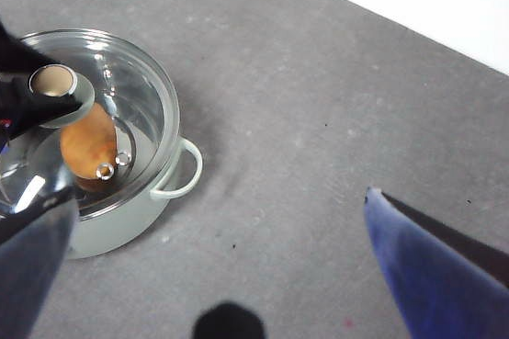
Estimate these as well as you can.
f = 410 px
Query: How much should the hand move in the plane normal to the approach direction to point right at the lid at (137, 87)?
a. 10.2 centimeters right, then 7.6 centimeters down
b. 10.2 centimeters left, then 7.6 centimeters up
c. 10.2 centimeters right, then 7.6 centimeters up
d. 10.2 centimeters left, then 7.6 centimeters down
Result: d. 10.2 centimeters left, then 7.6 centimeters down
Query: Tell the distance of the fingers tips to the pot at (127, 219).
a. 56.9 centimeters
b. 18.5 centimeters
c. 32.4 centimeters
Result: c. 32.4 centimeters
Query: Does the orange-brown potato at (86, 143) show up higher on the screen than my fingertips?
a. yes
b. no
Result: a. yes
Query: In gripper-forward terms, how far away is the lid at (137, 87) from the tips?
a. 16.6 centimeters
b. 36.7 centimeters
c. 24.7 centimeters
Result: b. 36.7 centimeters
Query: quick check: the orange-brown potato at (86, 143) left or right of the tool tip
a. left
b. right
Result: a. left
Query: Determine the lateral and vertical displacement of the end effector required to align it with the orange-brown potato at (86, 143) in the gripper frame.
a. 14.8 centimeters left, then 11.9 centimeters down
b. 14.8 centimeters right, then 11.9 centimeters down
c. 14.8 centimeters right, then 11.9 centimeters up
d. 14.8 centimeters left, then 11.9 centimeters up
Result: a. 14.8 centimeters left, then 11.9 centimeters down
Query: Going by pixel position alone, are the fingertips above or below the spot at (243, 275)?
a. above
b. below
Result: a. above
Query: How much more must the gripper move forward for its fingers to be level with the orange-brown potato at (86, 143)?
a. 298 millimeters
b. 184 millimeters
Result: a. 298 millimeters
